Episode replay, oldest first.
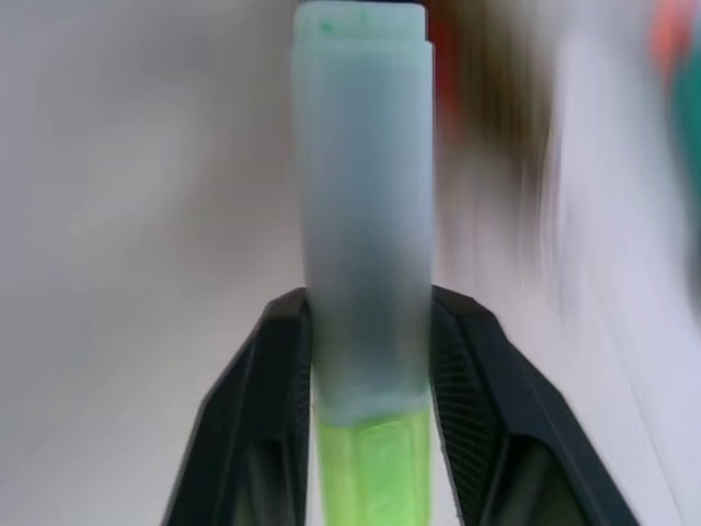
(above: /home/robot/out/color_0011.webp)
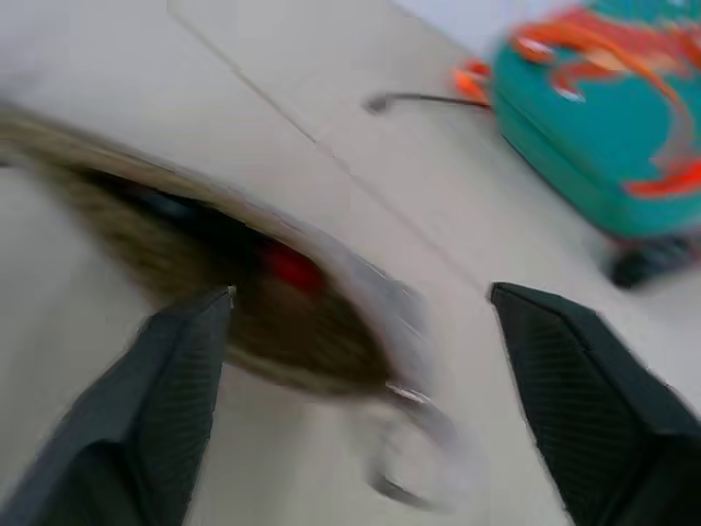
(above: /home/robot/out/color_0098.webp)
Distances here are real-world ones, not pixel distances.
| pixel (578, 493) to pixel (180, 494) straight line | 2.5 inches. |
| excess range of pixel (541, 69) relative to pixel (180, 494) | 10.8 inches. |
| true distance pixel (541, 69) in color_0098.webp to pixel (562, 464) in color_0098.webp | 13.9 inches. |
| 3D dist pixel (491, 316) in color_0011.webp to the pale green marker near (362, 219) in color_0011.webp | 1.1 inches. |
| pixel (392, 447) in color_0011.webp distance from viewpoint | 3.6 inches. |
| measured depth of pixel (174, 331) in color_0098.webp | 2.8 inches. |
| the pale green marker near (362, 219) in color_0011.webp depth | 3.2 inches. |
